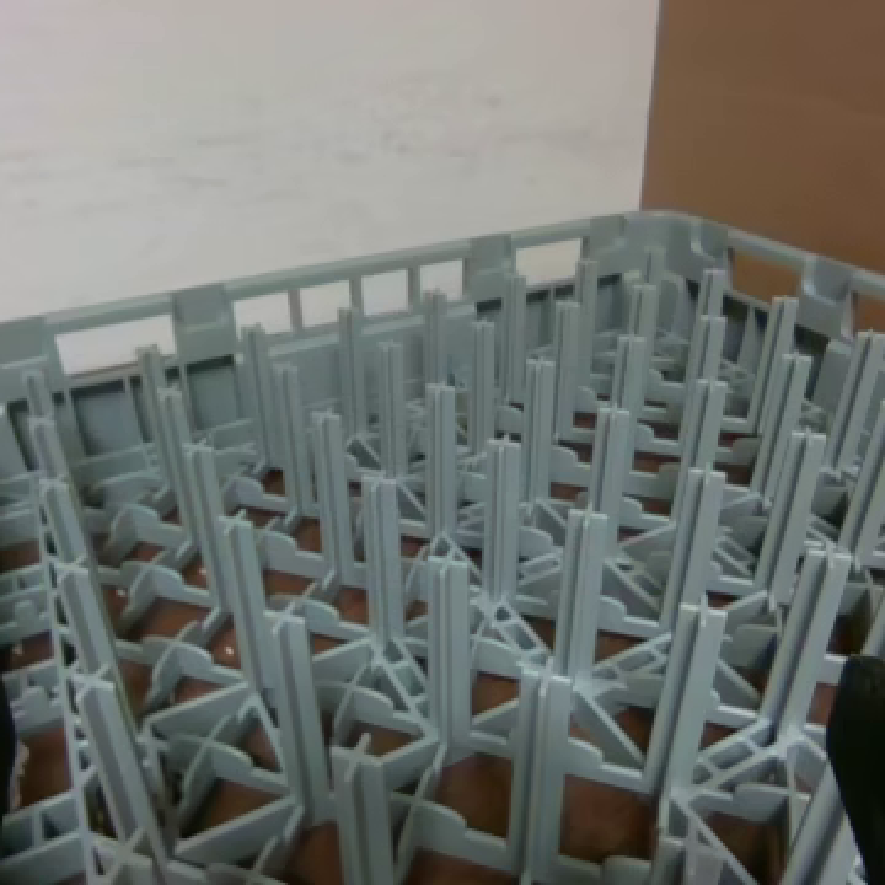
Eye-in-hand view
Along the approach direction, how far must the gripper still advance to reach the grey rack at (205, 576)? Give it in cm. 23.3 centimeters
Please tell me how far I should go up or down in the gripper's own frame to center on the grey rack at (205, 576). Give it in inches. Down 5.4 inches
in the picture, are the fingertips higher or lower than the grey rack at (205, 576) Lower
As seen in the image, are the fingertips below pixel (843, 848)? No
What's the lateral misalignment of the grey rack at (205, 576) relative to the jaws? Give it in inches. Left 4.0 inches
